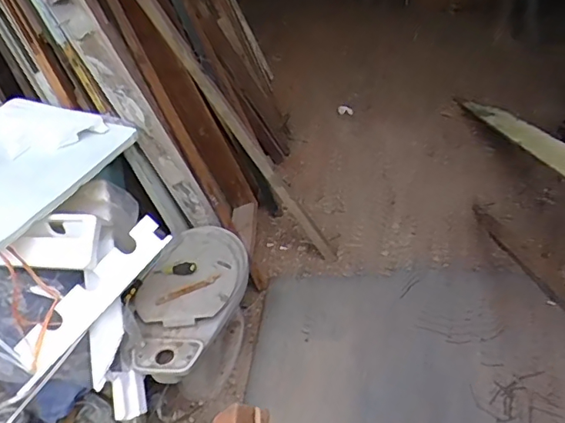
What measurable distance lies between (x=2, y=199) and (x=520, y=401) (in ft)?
5.922

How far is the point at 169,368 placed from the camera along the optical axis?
139.7 centimetres

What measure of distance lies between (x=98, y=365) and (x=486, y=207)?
78.24 inches

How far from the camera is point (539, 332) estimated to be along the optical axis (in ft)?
6.049

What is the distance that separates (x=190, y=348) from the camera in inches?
57.24

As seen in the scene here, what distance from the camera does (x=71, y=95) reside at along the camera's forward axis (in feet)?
5.888

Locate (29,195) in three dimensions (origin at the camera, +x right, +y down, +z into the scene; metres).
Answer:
(-0.832, -0.052, 1.657)

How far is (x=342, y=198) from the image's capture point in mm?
2633

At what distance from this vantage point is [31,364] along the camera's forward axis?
4.410ft

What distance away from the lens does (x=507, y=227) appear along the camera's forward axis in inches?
99.29

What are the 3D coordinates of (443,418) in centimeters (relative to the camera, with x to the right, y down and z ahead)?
(51.3, 65.8, 160.3)

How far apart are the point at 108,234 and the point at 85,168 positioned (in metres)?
0.344

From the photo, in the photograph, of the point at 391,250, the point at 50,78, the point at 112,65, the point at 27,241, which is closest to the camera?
the point at 27,241

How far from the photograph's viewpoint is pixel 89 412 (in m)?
1.488

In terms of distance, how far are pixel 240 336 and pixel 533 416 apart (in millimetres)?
1026

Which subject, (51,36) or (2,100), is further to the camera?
(2,100)

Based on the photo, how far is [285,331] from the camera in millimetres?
1961

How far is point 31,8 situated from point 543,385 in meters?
2.068

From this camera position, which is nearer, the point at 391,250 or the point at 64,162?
the point at 64,162

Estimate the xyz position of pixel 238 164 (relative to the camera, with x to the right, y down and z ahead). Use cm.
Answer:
(-21.5, -22.6, 244.1)

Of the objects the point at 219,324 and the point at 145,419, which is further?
the point at 145,419

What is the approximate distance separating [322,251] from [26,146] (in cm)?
127.9

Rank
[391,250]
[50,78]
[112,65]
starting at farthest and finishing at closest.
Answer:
[391,250]
[50,78]
[112,65]
